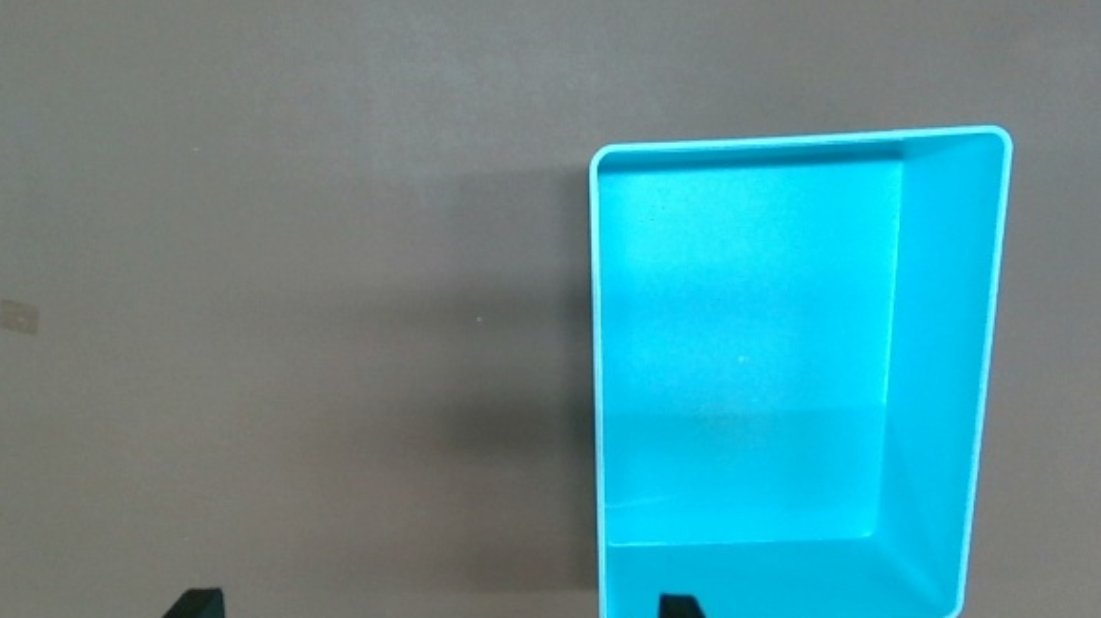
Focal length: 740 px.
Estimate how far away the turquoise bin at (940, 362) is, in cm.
47.6
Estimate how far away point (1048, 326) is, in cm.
53.9
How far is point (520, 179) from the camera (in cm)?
52.7
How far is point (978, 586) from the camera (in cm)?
58.8
